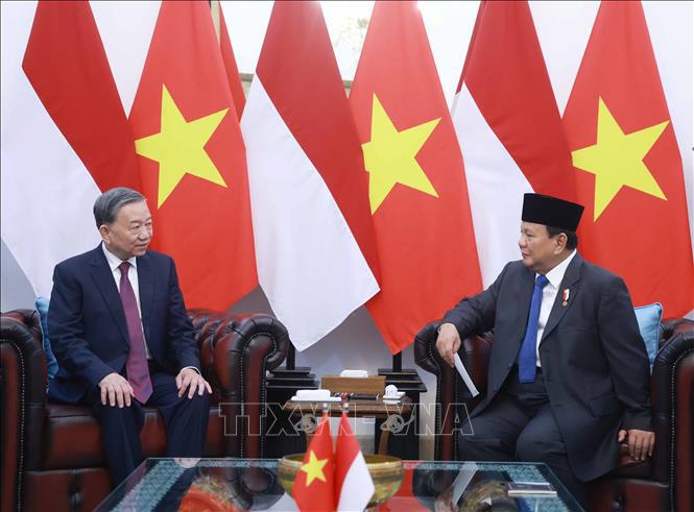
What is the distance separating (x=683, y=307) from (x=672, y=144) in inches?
31.2

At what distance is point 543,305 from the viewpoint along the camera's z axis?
3.29 m

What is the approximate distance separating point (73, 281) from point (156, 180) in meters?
0.96

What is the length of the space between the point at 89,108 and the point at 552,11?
248cm

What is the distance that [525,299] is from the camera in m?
3.30

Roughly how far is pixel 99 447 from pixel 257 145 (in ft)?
5.62

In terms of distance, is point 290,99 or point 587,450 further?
point 290,99

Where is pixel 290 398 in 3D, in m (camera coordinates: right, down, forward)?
(-0.24, 0.61, 3.66)

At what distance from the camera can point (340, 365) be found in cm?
462

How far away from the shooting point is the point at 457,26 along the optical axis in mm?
4648

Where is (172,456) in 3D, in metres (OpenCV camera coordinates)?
(-0.65, 0.74, 3.16)

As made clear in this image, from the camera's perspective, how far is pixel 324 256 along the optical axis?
4.06 m

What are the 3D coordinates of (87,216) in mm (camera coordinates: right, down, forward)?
(-1230, -188, 4031)

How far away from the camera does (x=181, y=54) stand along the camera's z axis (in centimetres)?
423

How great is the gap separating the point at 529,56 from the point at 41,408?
2.75 m

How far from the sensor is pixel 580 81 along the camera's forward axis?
4.28 m

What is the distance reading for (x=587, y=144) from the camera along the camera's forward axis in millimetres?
4215

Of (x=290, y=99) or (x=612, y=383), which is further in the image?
(x=290, y=99)

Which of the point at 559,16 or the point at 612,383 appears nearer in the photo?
the point at 612,383

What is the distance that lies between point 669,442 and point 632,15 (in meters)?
2.27

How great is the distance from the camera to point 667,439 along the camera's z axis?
9.57 ft
